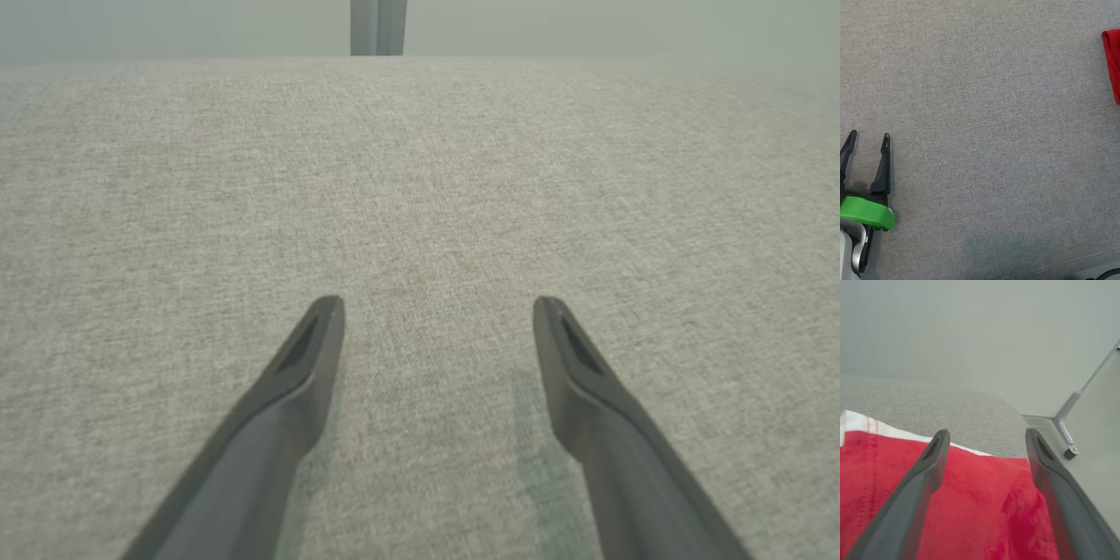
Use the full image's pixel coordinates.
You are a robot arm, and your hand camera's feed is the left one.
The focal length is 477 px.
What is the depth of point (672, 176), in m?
0.188
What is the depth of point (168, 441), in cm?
9.4
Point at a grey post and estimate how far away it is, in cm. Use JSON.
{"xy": [380, 1], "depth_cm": 52.2}
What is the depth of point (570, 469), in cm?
9.9
